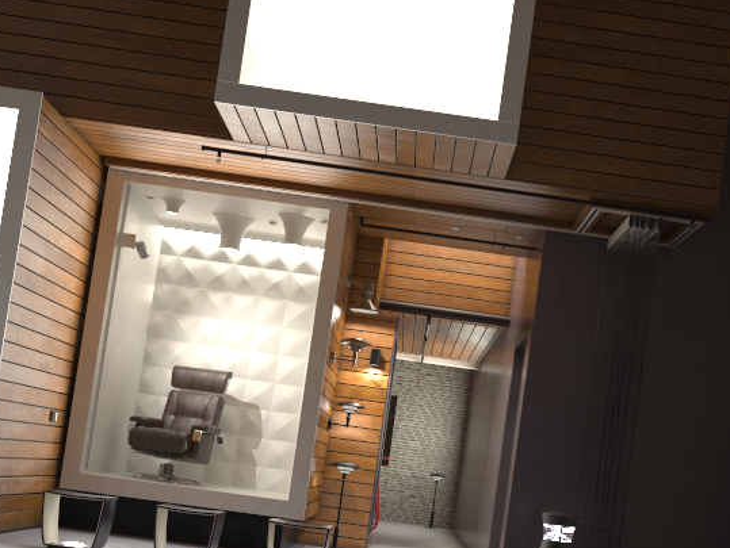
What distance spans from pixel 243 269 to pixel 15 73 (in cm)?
334

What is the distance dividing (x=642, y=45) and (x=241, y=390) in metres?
5.04

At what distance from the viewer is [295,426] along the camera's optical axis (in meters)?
11.6

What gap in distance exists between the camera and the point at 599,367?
9469mm

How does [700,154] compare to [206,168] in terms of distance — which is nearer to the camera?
[700,154]

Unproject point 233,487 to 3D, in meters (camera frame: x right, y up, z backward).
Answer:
(-1.23, -2.00, -11.17)

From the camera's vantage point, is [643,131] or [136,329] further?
[136,329]

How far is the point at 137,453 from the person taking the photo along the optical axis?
38.0 feet

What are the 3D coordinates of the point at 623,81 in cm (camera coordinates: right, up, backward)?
(192, 142, -898)

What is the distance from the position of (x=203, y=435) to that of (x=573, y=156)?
4.14 meters

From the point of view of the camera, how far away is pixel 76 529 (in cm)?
986

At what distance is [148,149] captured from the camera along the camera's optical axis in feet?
31.8

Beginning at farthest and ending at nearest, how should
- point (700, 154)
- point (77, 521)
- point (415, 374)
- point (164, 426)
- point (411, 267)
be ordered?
point (415, 374) > point (411, 267) > point (164, 426) > point (77, 521) > point (700, 154)

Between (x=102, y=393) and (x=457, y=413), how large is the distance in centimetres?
985

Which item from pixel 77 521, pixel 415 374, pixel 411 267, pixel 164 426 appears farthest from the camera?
pixel 415 374

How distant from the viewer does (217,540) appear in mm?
8212

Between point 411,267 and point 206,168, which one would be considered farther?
point 411,267

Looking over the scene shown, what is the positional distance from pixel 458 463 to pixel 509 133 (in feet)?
39.2

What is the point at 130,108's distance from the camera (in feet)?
29.7

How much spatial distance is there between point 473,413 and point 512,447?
7399 millimetres

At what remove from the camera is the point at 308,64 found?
9.89m

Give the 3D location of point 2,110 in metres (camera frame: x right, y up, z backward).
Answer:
(-2.48, 1.11, -8.58)

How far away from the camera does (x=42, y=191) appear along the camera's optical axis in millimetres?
8808
